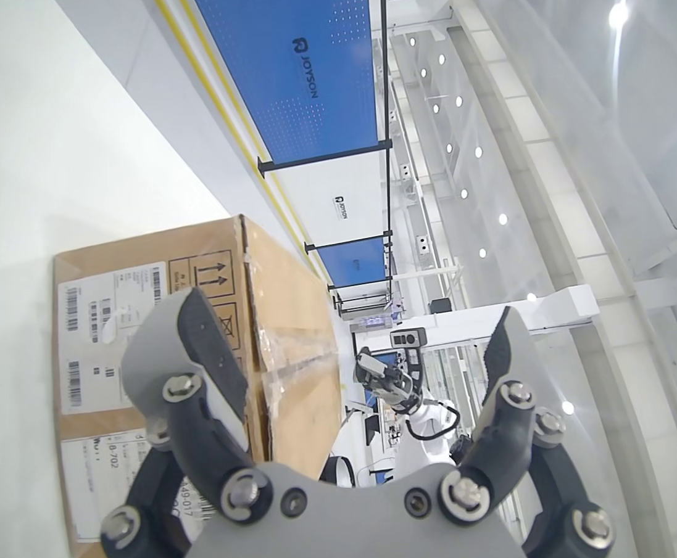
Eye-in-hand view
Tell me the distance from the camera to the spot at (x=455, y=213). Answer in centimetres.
~873 centimetres
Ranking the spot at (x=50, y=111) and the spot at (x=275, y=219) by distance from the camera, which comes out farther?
the spot at (x=275, y=219)
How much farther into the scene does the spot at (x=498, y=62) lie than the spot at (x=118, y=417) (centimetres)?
~757 centimetres
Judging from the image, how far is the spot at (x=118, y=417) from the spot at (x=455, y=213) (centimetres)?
~951 centimetres
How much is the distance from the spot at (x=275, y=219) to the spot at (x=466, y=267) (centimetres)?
~693 centimetres
